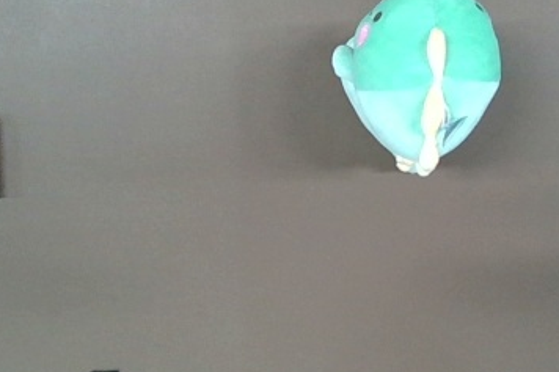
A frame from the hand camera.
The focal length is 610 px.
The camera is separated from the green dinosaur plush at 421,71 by 398 mm.
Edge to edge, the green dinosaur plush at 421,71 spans 117 mm.
